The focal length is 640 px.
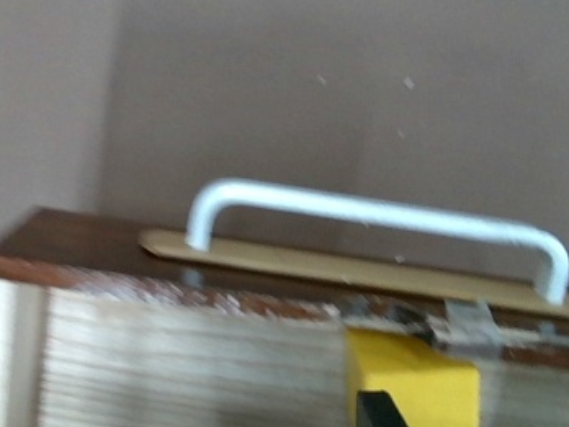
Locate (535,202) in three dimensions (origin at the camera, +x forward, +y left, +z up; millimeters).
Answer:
(440, -165, 8)

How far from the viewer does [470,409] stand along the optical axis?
0.902 feet

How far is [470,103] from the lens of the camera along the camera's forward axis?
415 millimetres

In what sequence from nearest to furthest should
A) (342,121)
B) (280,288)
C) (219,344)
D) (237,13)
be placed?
(280,288) → (219,344) → (237,13) → (342,121)

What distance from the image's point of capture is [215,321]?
0.315 m

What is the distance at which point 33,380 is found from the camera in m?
0.309

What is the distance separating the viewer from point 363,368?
0.898 ft

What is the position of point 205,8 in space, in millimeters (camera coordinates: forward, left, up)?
(382, 49, 127)

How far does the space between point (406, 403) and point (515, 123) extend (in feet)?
0.739

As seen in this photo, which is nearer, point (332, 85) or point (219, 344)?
point (219, 344)

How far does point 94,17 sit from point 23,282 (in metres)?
0.211

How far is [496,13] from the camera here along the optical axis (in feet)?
1.309

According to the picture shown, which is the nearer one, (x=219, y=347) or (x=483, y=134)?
(x=219, y=347)

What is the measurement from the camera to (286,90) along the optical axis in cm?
40.2

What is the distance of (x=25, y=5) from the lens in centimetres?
37.1

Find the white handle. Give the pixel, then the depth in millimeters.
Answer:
(375, 213), 278 millimeters

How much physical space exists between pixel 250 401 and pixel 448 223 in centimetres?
13.6

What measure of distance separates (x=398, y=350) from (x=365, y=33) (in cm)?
20.4
